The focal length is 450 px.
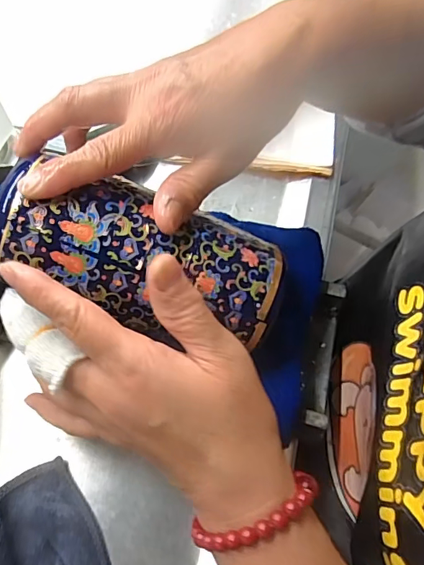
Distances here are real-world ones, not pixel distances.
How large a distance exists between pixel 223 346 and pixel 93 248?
81 millimetres

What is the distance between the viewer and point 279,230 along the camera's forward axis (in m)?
0.34

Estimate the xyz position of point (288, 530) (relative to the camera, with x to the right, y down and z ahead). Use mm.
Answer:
(28, 106, 209)

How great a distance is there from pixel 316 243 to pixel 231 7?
380 millimetres

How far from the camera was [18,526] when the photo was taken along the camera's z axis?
269mm

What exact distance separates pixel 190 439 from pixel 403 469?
0.10 m

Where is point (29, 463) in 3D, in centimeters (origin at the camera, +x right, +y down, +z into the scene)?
(-12.7, 12.1, 28.8)

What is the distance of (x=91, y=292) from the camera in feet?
0.76

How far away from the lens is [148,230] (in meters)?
0.23

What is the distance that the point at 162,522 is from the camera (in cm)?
29.1

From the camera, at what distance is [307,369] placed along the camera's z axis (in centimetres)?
33.3

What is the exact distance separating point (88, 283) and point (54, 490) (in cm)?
15.0

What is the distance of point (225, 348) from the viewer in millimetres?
212

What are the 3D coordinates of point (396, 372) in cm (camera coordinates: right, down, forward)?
(9.2, 4.7, 27.3)

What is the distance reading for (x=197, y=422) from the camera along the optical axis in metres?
0.20

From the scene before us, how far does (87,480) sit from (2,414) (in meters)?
0.08

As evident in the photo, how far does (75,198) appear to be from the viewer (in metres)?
0.22

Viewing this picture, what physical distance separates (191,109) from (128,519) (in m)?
0.25
